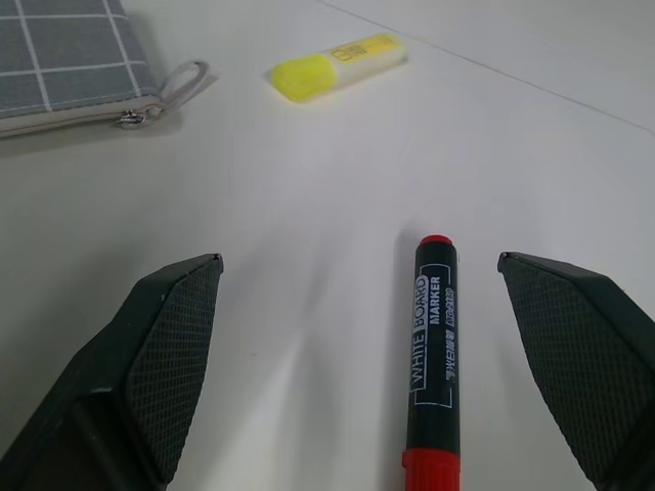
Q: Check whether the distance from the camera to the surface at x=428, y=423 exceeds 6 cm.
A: yes
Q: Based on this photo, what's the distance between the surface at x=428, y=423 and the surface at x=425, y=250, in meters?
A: 0.073 m
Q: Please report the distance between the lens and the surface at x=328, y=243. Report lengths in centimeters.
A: 19.1 cm
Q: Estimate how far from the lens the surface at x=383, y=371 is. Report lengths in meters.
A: 0.164 m
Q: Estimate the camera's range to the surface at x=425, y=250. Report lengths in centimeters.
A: 17.8 cm
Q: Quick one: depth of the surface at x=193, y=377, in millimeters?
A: 80 mm
